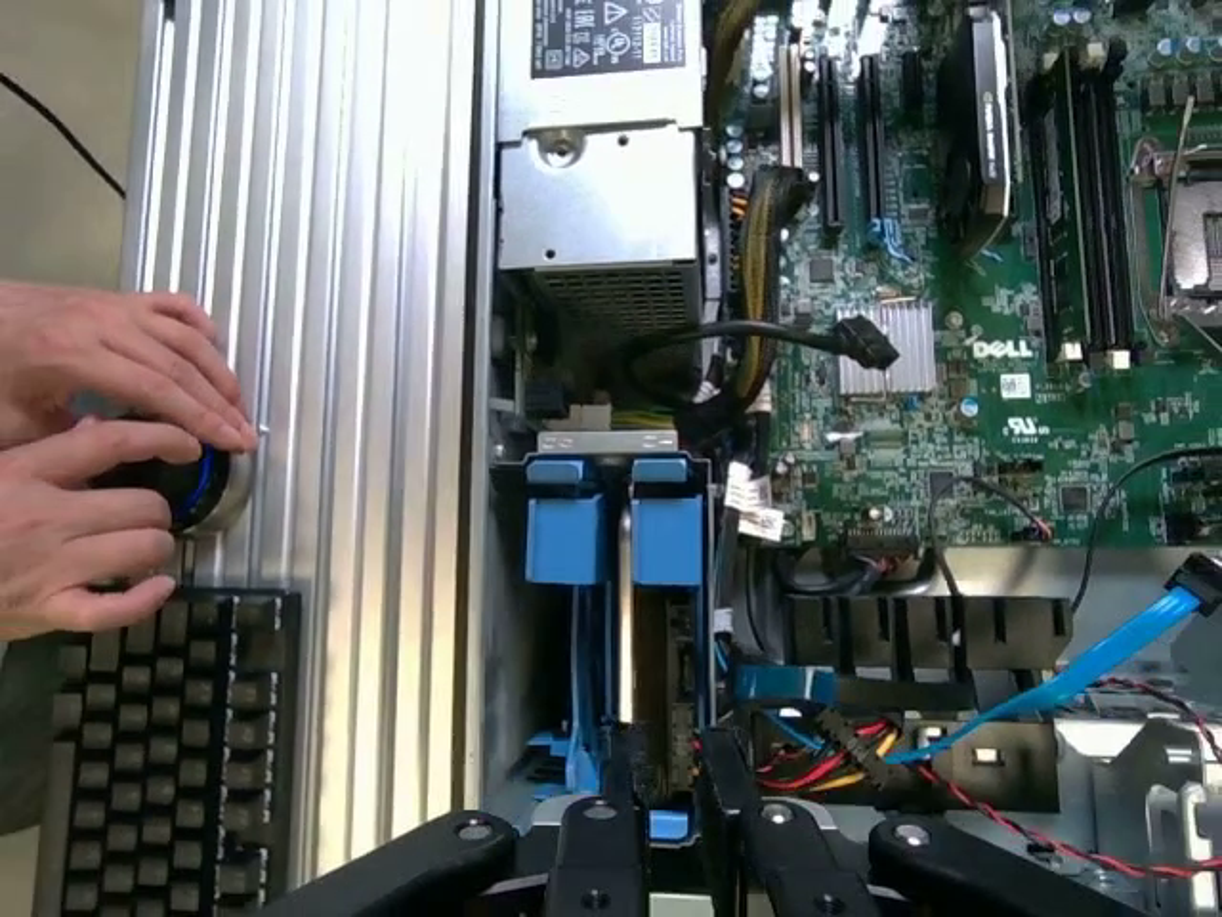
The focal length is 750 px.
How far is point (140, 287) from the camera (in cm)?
45.2
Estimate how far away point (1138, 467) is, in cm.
32.9
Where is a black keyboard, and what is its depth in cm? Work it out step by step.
Location: (172, 753)
Endpoints: (52, 749), (291, 759)
Size in pixels = sqrt((291 - 52)^2 + (759 - 749)^2) = 239 px
Actual size: about 12.2 cm
Distance from the camera = focal length * actual size / size in pixels = 750 * 12.2 / 239 = 38.3 cm
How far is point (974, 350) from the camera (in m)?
0.360
